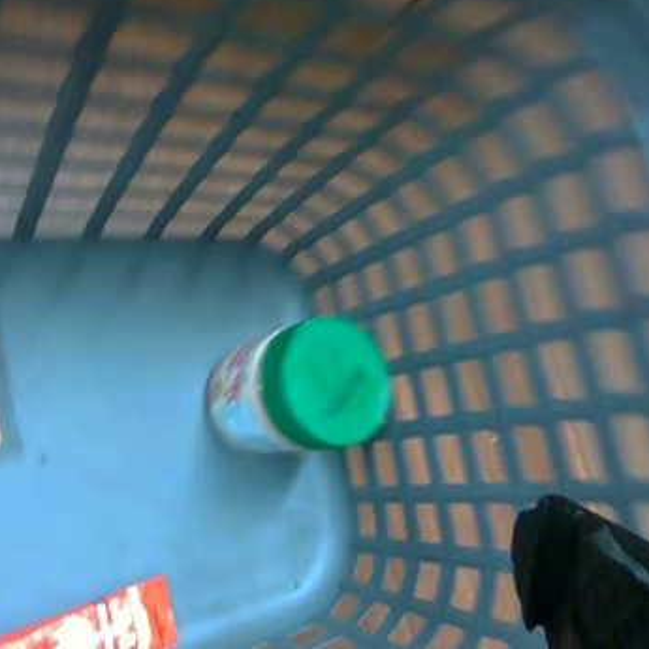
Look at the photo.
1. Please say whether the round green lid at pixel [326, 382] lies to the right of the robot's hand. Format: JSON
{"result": true}
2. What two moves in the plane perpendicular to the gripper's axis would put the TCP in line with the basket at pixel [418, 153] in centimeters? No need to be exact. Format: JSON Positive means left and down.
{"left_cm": -9, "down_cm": -1}
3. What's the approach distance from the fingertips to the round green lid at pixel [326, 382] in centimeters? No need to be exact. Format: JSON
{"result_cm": 18}
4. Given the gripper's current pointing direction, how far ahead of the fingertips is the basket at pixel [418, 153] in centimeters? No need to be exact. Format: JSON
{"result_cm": 23}
